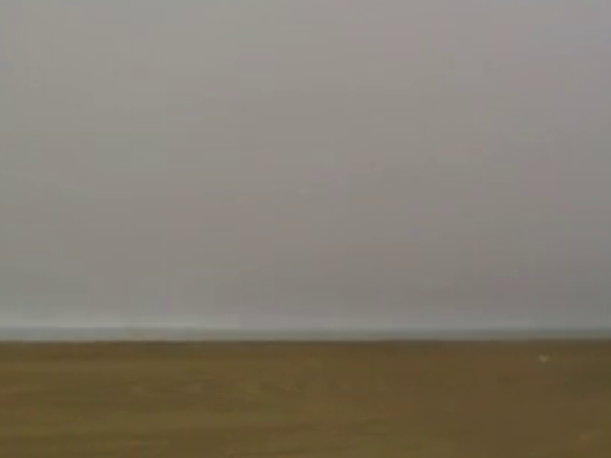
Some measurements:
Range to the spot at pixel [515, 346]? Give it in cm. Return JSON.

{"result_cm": 90.3}

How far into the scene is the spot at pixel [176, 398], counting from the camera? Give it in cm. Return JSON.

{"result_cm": 69.0}

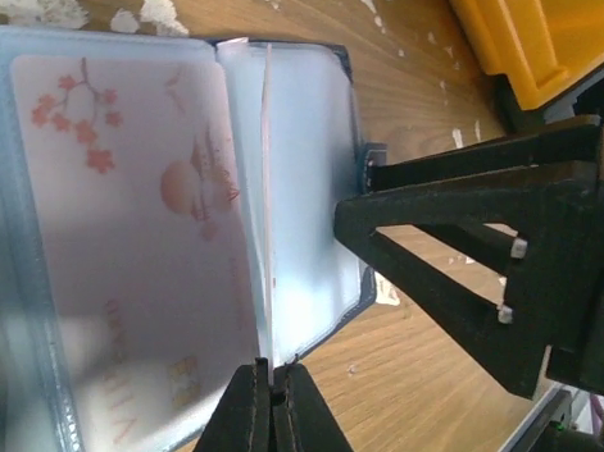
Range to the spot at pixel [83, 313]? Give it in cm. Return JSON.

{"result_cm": 9.6}

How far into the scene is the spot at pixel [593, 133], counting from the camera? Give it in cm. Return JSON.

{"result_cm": 16.7}

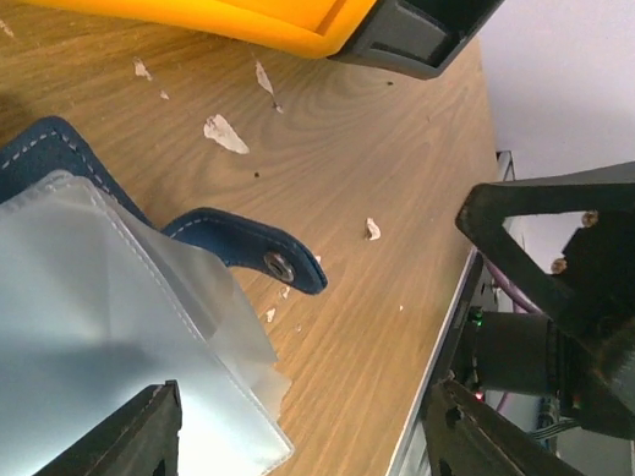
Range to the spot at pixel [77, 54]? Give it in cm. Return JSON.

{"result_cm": 11.9}

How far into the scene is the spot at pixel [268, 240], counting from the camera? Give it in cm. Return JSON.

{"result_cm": 11.3}

